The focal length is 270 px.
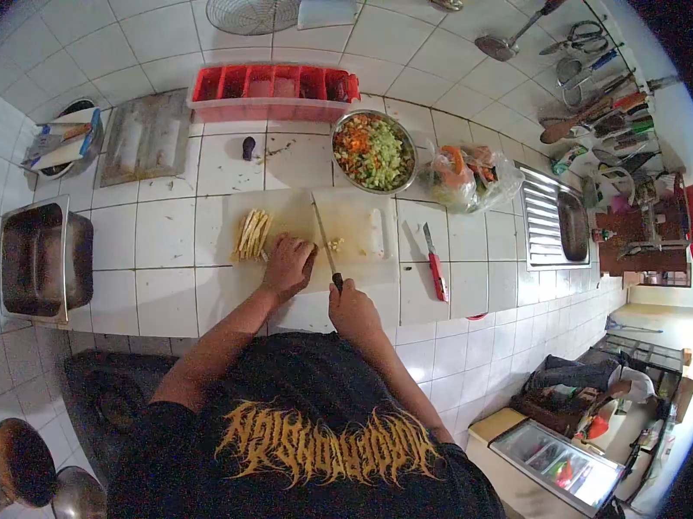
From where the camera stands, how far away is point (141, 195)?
46.3 cm

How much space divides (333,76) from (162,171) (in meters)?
0.442

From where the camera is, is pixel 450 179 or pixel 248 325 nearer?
pixel 248 325

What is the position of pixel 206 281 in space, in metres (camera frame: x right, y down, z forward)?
(-0.291, 0.043, 0.499)

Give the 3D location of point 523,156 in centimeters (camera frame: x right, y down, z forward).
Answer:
(70.6, -41.0, 81.7)

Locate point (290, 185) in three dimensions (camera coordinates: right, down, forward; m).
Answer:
(-0.121, -0.165, 0.568)

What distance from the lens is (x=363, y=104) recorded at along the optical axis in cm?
62.7

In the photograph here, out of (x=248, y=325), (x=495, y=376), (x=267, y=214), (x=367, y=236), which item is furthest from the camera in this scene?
(x=495, y=376)

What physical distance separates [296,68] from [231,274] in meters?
0.482

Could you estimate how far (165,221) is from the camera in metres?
0.484

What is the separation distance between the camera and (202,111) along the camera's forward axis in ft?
1.596

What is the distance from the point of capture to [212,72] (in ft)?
1.398

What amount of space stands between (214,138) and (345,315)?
49.6cm

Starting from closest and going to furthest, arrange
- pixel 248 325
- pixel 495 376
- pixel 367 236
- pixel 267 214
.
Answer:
pixel 248 325
pixel 267 214
pixel 367 236
pixel 495 376

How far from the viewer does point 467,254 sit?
2.286 feet

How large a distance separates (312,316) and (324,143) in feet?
1.340

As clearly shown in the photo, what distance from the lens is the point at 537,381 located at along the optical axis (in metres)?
2.176

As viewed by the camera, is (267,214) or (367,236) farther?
(367,236)

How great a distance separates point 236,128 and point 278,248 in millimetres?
315

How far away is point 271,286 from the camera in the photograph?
0.485 meters

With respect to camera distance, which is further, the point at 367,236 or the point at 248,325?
the point at 367,236

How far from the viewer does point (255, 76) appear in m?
0.459

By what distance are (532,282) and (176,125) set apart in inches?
46.72
